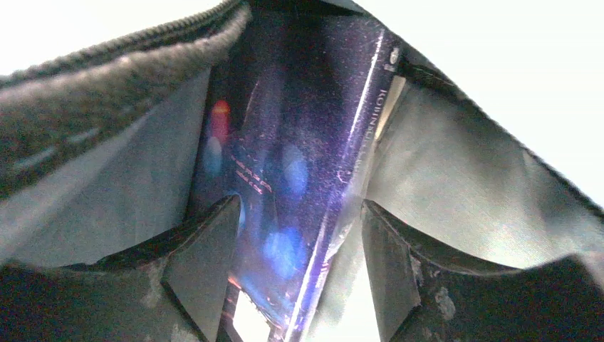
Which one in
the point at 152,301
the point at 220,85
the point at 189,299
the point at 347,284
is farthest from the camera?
the point at 347,284

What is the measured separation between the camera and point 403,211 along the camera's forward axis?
202 millimetres

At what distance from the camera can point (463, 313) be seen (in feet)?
0.188

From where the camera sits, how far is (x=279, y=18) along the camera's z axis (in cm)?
15.5

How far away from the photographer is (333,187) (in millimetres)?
142

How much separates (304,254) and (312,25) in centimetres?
11.2

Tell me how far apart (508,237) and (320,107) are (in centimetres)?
12.3

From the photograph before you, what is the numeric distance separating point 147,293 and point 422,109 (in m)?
0.179

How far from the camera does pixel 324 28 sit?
0.139 m

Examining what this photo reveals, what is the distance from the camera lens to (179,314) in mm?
82

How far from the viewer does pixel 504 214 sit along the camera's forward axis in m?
0.165

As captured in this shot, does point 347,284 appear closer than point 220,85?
No

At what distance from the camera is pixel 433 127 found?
18.9 centimetres

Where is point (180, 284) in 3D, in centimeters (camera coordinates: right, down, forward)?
(-3.3, 3.1, 8.3)

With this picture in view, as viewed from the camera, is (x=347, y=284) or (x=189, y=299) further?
(x=347, y=284)

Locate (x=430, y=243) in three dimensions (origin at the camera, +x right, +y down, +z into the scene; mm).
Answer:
(38, 21, 92)

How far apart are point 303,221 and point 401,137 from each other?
0.307 ft
